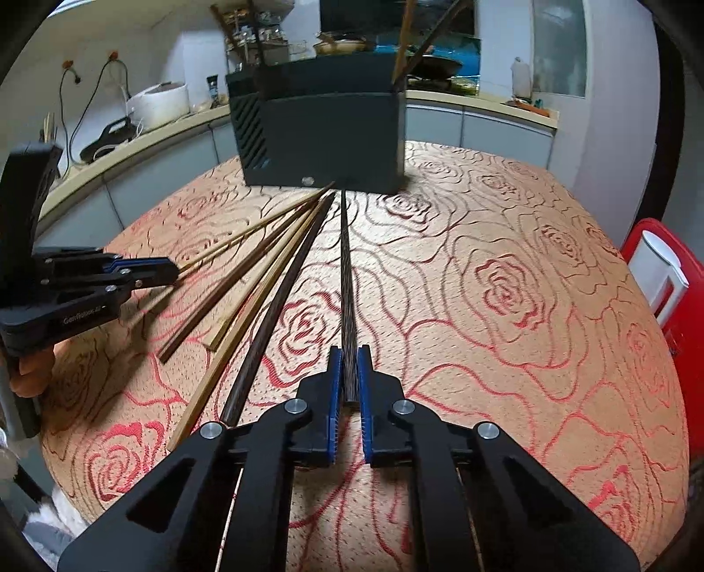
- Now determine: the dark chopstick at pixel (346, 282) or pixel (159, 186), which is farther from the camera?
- pixel (159, 186)
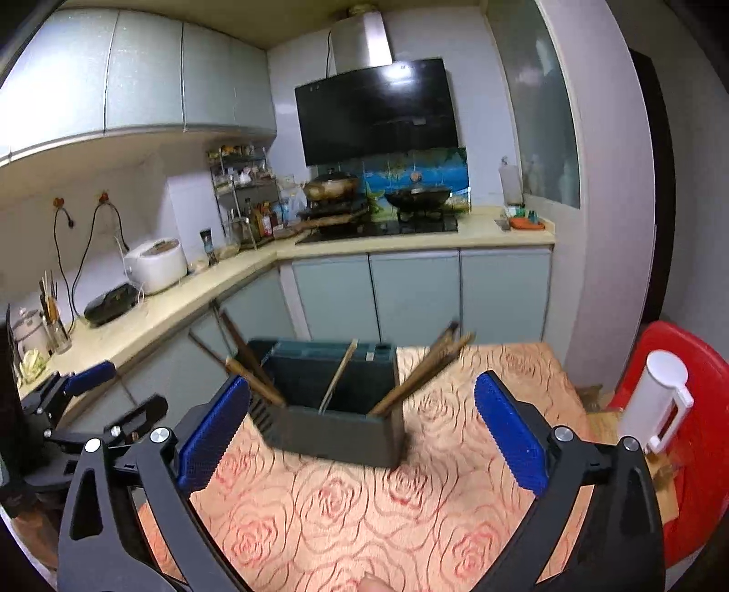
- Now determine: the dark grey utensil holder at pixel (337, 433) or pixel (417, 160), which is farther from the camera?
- pixel (417, 160)
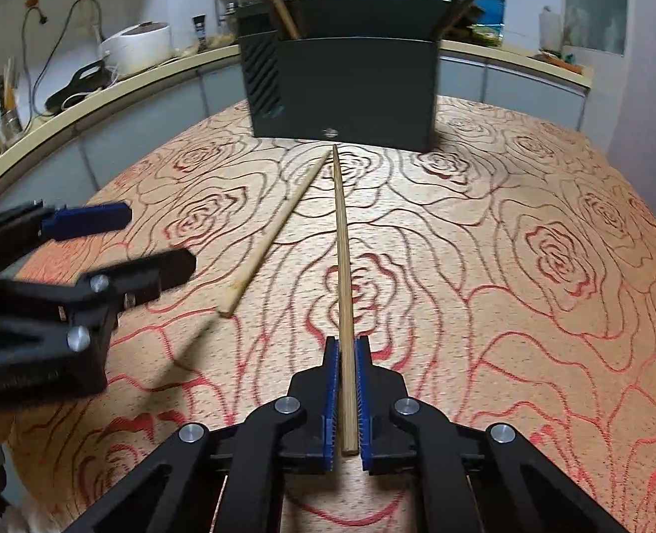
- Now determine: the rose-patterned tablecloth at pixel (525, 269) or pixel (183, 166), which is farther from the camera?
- pixel (183, 166)
